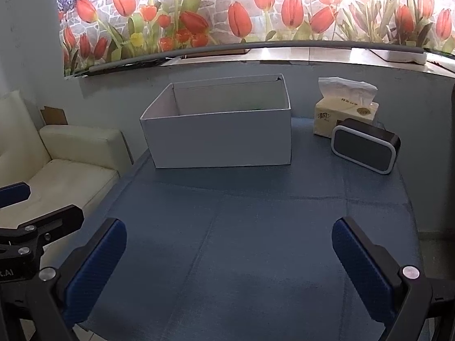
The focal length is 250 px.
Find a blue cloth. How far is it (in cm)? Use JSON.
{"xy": [230, 288], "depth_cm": 28.9}
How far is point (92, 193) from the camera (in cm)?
90.2
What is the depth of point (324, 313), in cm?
23.7
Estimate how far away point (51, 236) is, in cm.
12.4
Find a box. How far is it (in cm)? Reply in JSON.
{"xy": [225, 121], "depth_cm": 44.1}
